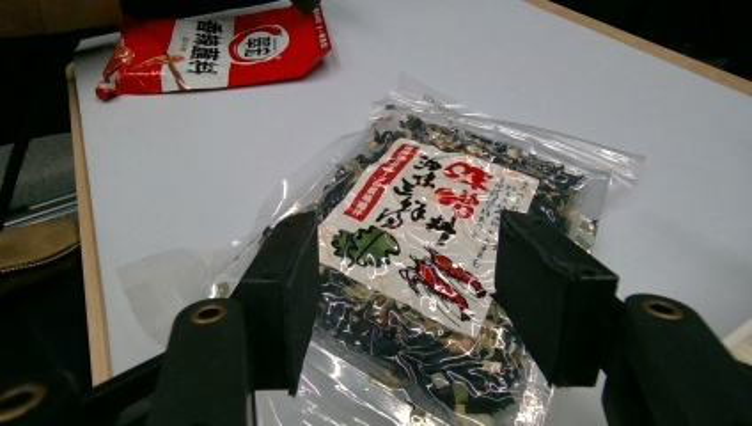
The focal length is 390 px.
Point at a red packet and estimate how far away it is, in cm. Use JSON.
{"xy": [194, 54], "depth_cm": 38.2}
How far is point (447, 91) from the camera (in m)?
0.34
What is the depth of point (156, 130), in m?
0.31
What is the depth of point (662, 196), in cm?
25.3
